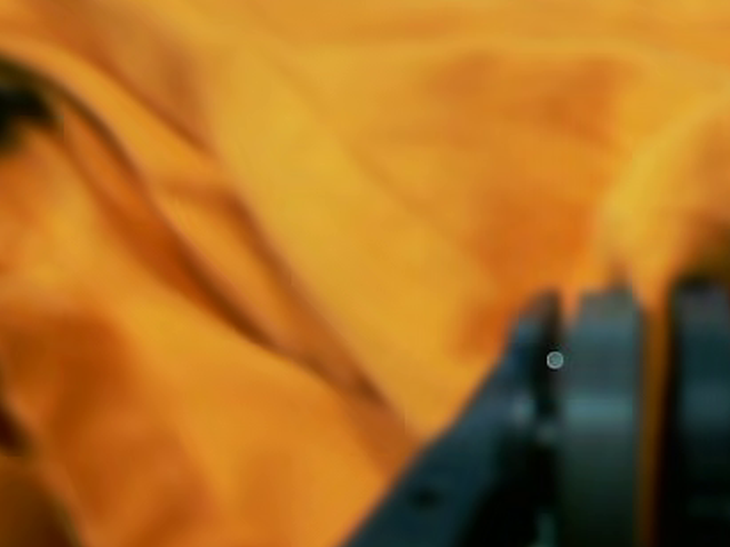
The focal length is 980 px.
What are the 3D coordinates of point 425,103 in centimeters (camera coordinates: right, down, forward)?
(1.2, -3.1, 19.2)

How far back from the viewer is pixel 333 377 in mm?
208

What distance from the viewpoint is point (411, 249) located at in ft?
0.588

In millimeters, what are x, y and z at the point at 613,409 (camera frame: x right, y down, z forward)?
(22, 12, 84)

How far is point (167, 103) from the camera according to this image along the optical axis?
0.808 ft

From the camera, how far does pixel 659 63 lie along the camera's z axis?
173 mm

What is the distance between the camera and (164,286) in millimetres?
245

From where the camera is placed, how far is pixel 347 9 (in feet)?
0.709

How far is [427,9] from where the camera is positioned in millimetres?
210

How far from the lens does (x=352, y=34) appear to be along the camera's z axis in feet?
0.691

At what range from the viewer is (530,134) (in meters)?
0.181
